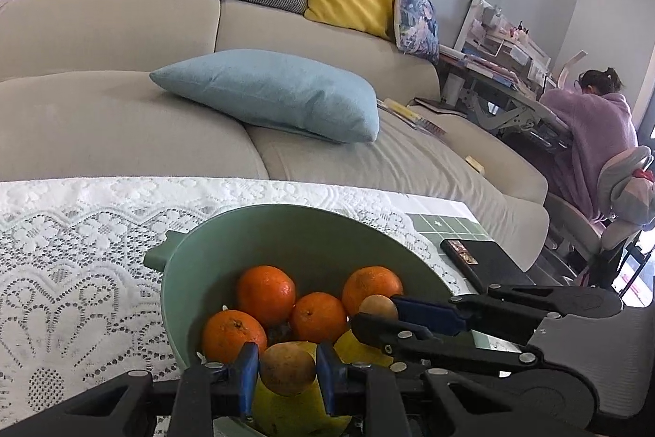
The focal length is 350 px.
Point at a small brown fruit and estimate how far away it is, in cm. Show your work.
Position in the image: (288, 366)
Opposite edges: (286, 343), (288, 396)
Apparent size = √((288 − 286)² + (396 − 343)²) = 53 px
True size ≈ 2.3 cm
Depth = focal length × true size ÷ apparent size = 350 × 2.3 ÷ 53 = 15.2 cm
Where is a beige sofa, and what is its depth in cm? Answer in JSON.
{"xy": [102, 108], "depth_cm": 51.5}
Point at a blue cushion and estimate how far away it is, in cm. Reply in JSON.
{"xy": [275, 92], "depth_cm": 58.0}
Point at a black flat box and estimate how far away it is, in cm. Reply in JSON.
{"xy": [474, 259], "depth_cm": 44.3}
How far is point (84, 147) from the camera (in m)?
0.422
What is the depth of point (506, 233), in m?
0.849
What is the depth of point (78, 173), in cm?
38.1
